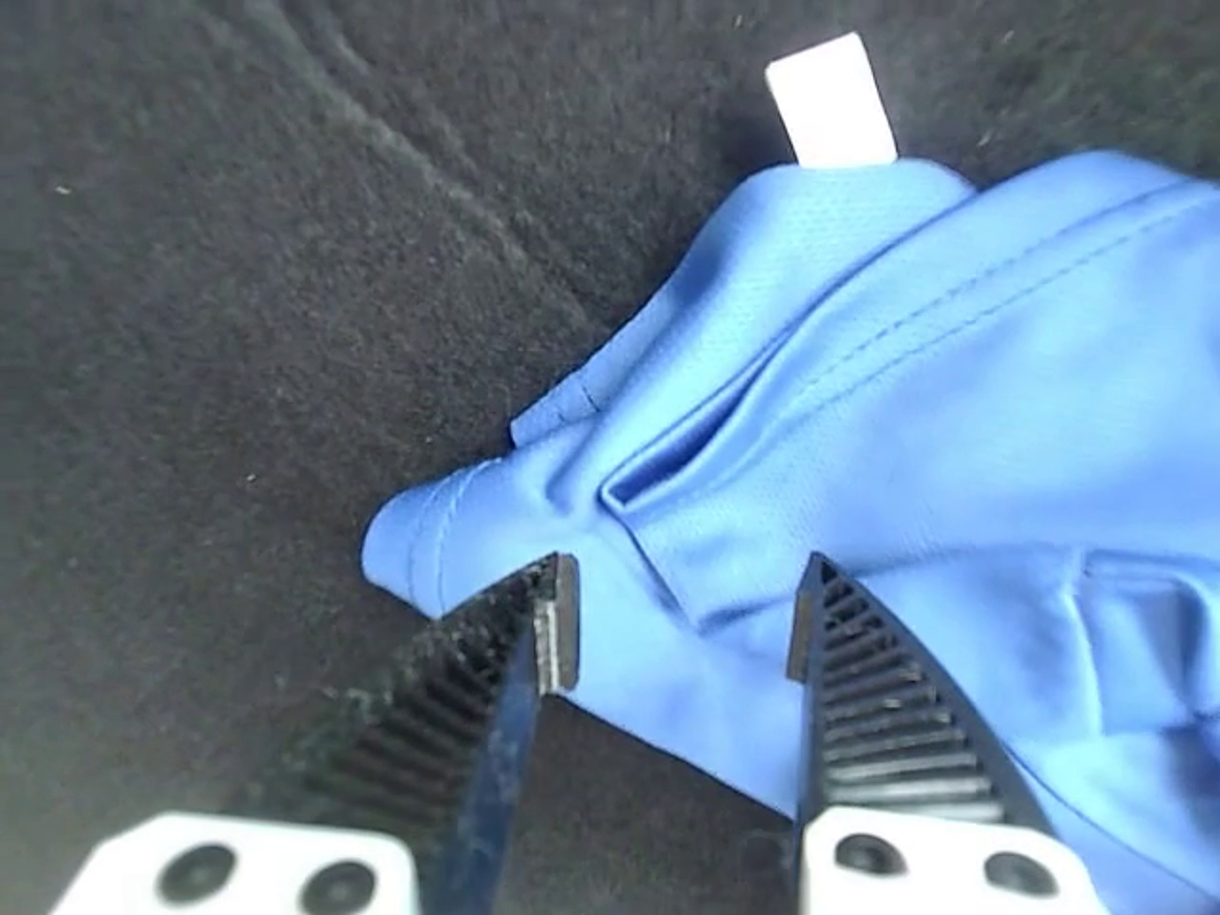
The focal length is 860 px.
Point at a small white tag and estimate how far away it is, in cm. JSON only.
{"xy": [833, 100], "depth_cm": 14.8}
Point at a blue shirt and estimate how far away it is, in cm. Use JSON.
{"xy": [917, 439], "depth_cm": 13.1}
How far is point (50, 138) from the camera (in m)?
0.155
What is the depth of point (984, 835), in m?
0.077
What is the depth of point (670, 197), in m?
0.154
